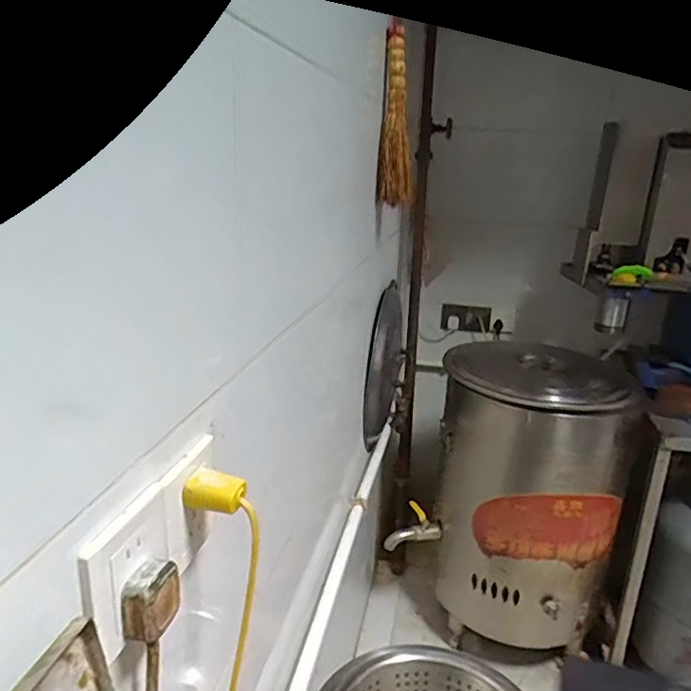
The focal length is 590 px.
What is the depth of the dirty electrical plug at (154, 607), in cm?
38.5
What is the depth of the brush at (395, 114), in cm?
121.9
